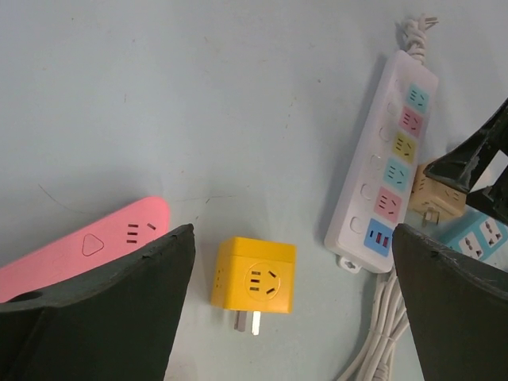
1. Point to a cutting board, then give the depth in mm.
I don't see any cutting board in this image.
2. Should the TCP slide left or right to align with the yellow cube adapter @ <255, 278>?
The yellow cube adapter @ <255, 278>? left.
